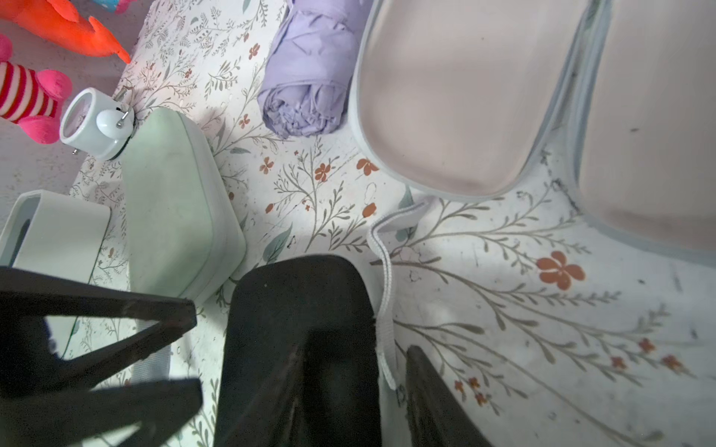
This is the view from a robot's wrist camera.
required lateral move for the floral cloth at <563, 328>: right
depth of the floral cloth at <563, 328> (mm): 96
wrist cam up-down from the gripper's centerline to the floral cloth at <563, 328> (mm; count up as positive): 10
